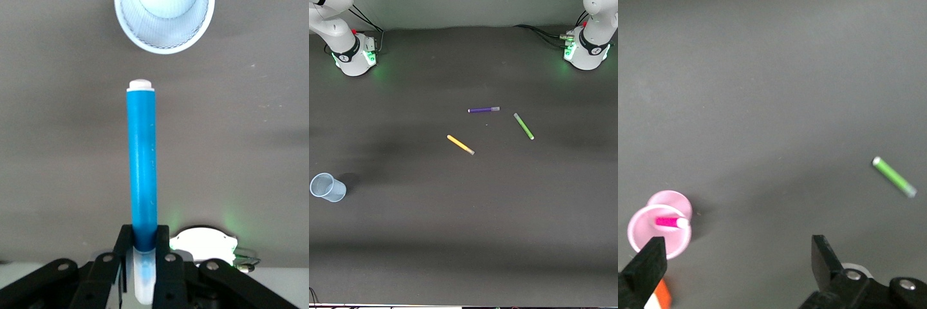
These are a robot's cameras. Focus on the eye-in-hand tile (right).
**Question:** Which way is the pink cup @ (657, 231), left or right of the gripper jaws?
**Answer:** Left

